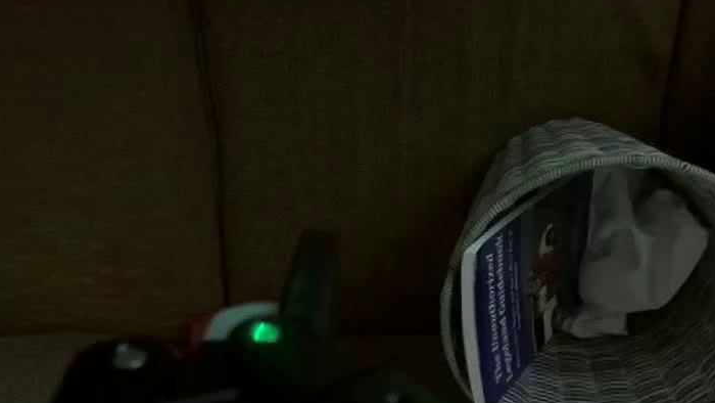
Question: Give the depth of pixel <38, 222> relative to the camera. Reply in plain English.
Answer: Close to 97.8 centimeters.

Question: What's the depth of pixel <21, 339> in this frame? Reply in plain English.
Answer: Looks like 103.4 centimeters.

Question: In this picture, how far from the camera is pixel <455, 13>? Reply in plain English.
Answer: The depth is 80.3 centimeters.

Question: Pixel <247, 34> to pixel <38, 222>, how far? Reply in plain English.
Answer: Close to 37.5 centimeters.

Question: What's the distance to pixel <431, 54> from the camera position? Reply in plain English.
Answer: Roughly 82.1 centimeters from the viewpoint.

